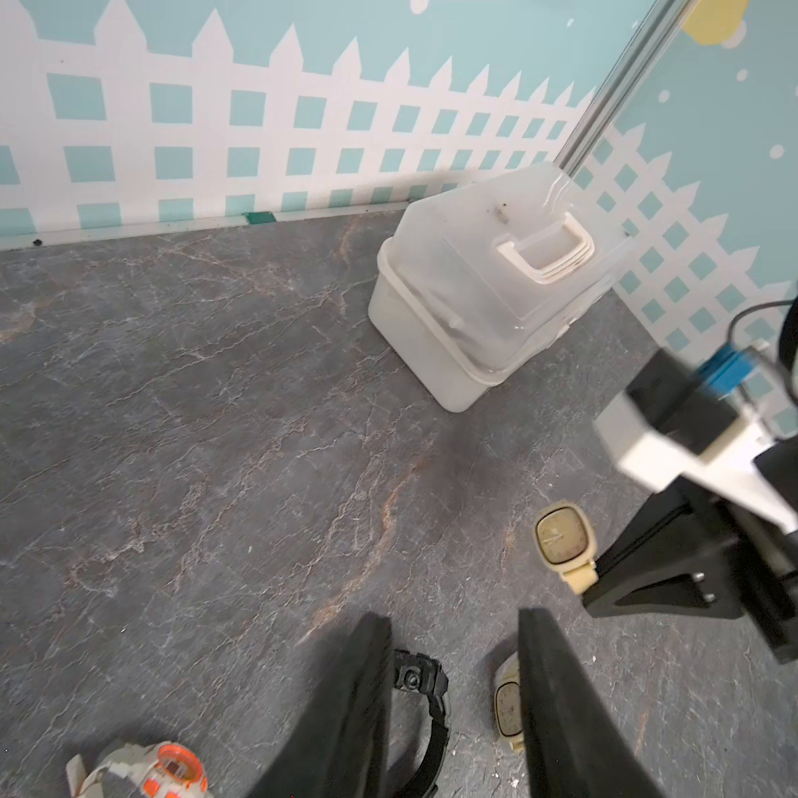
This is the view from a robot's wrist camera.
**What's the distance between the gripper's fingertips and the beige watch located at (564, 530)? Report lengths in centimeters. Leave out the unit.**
19

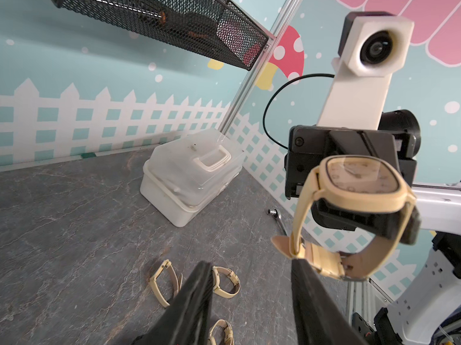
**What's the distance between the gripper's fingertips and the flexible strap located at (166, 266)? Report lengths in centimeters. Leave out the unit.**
35

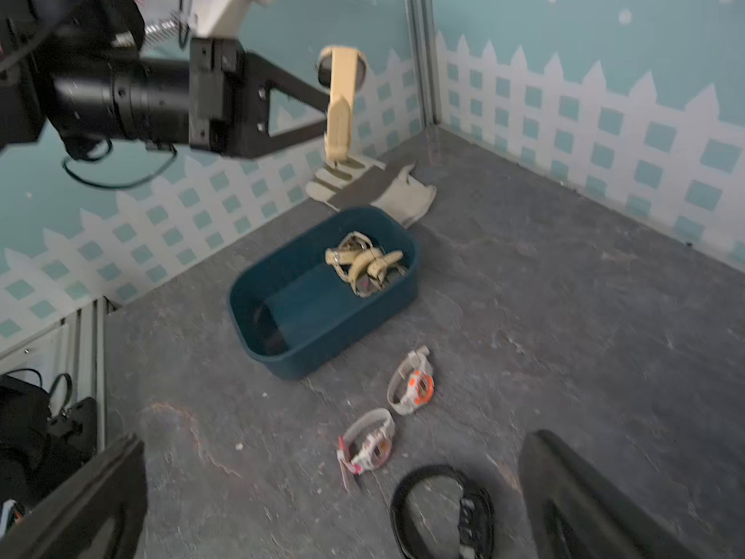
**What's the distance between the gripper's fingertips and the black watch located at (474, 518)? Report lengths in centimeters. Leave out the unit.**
27

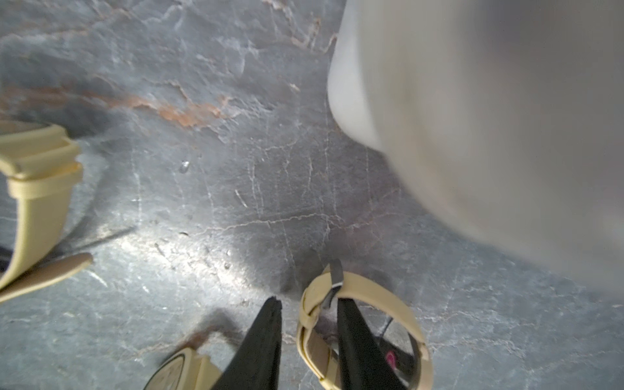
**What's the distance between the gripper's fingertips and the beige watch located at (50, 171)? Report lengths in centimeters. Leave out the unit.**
10

